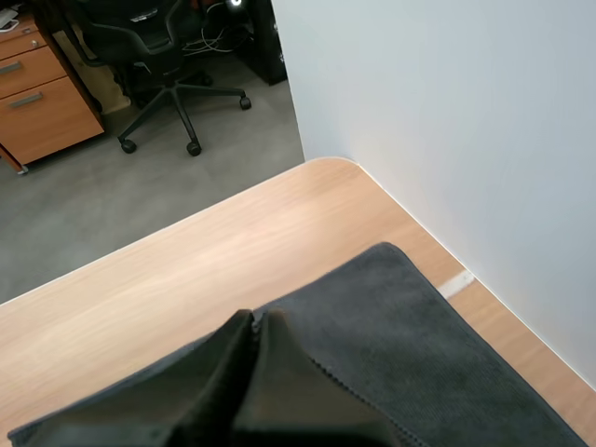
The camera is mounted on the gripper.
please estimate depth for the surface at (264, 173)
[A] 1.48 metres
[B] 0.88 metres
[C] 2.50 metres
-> A
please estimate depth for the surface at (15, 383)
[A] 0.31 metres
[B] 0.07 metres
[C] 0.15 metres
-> A
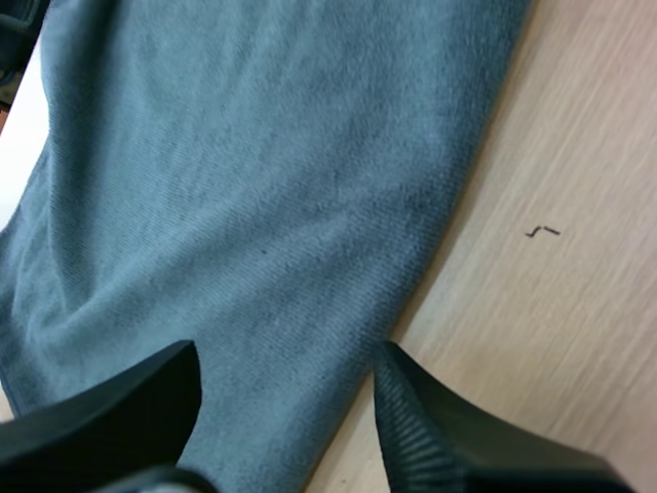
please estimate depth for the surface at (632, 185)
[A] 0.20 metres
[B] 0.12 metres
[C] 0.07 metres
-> B
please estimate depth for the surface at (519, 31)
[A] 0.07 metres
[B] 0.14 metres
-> B
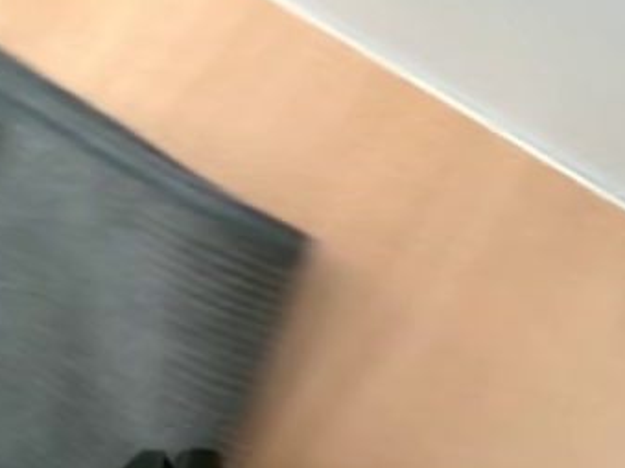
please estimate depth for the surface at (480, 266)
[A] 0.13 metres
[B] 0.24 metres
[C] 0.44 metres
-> A
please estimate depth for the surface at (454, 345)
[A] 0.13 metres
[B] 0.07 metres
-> A
